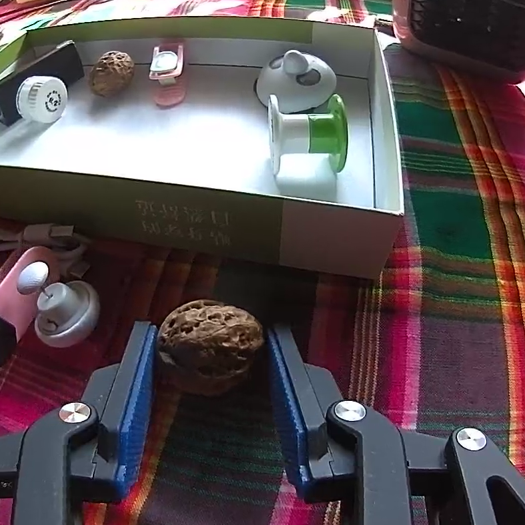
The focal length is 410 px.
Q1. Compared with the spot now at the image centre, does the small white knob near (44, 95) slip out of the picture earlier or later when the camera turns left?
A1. later

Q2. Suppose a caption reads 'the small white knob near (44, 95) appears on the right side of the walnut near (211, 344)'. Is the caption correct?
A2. no

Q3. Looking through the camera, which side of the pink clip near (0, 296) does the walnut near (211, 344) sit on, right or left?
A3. right

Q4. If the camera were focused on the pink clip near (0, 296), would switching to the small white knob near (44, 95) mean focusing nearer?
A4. no

